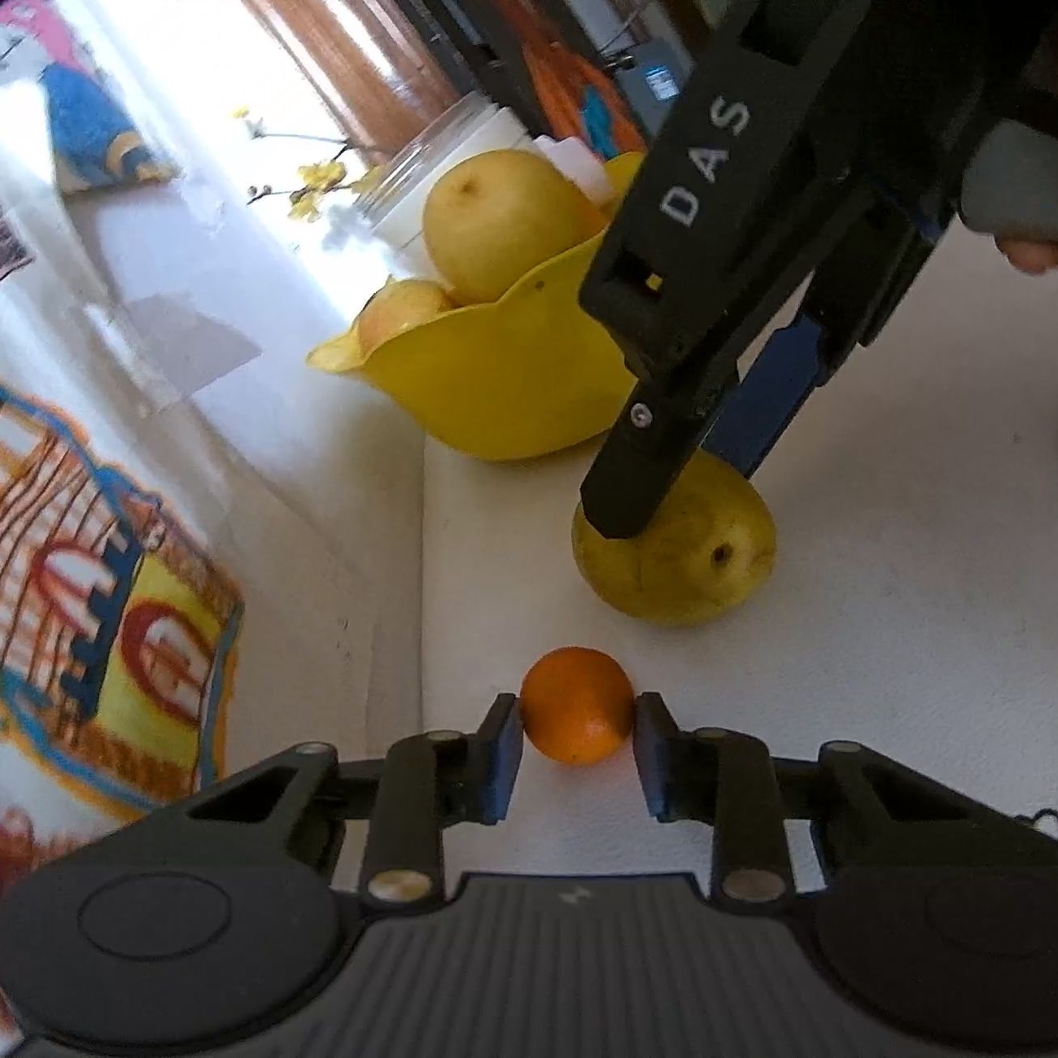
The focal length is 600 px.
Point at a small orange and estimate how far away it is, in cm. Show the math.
Position in the image: (576, 705)
Edges: (577, 646), (577, 767)
Apparent size = 767 - 646 = 121 px
Actual size: about 3.1 cm
Distance = focal length * actual size / apparent size = 600 * 3.1 / 121 = 15.4 cm
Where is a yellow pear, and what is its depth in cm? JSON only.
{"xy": [678, 554], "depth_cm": 14.7}
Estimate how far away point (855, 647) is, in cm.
15.0
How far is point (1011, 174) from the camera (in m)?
0.075
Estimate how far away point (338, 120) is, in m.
0.273
